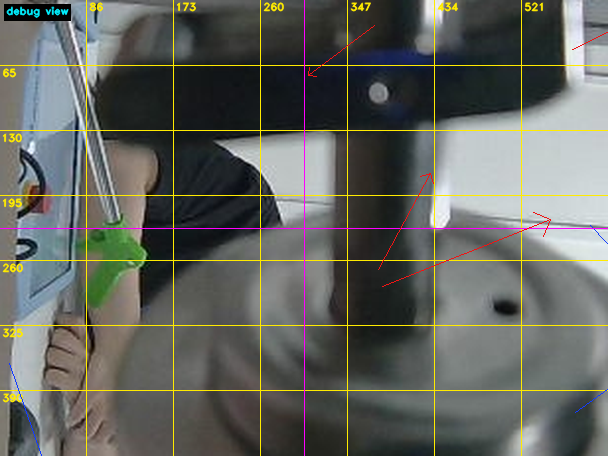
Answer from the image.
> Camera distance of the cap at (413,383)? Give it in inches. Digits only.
5.3
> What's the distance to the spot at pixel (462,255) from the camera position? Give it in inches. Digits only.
6.4
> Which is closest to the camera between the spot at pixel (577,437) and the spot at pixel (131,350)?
spot at pixel (577,437)
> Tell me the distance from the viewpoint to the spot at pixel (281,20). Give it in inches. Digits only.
5.7
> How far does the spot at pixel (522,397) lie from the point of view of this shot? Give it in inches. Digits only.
5.2
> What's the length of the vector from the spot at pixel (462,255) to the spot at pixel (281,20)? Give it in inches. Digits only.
2.1
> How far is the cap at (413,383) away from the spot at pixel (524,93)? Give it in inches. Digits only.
1.8
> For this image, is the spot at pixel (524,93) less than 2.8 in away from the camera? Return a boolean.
False
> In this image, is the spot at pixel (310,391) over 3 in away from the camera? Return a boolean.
True
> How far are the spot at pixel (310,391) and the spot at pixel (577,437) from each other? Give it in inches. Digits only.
1.6
